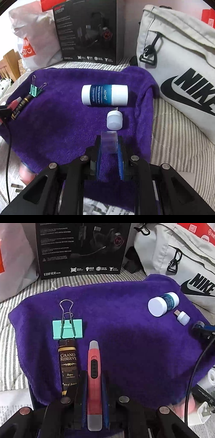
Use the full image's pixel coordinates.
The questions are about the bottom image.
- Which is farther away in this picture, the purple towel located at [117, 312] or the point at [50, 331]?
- The purple towel located at [117, 312]
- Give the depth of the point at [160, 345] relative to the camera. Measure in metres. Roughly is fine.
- 0.20 metres
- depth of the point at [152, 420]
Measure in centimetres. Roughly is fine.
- 6 centimetres
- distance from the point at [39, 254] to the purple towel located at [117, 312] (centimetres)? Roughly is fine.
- 21 centimetres
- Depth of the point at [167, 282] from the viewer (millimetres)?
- 284 millimetres
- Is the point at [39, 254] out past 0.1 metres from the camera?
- Yes
